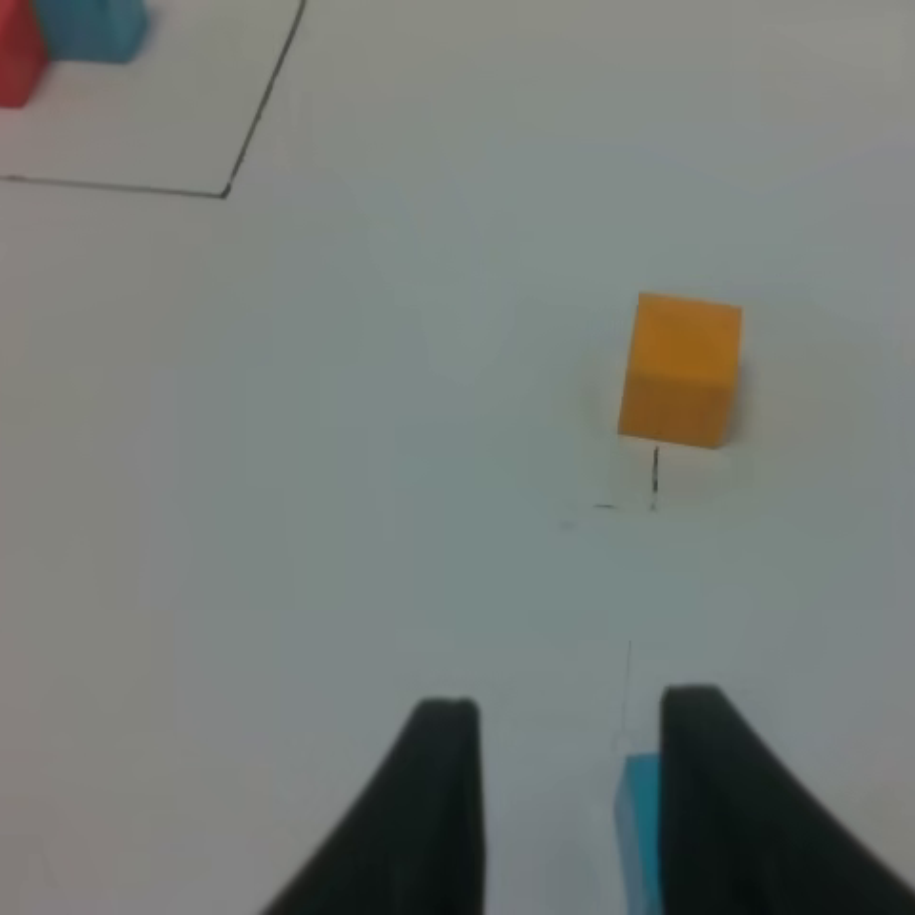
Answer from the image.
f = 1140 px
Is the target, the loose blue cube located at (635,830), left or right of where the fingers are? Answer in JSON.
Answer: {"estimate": "right"}
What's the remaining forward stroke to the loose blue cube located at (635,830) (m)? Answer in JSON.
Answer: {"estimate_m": 0.168}
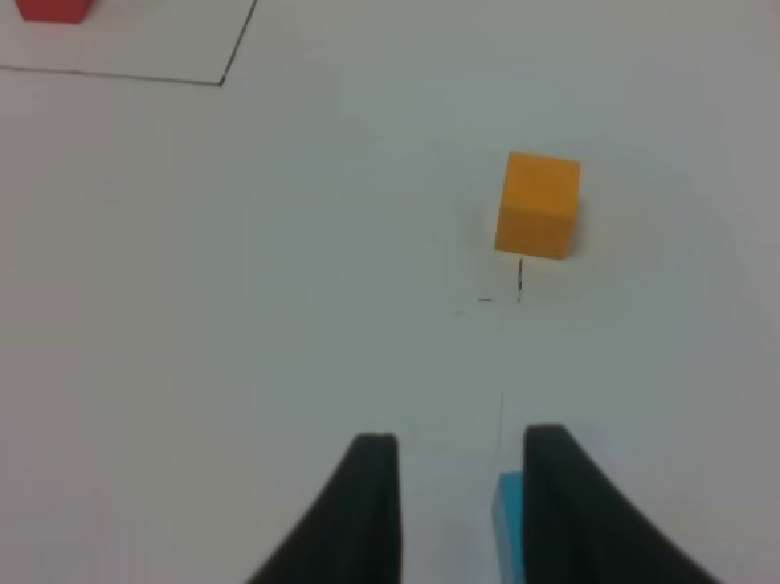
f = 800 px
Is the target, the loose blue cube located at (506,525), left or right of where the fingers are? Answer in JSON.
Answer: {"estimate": "right"}
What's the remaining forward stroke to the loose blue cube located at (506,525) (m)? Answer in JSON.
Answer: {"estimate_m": 0.166}
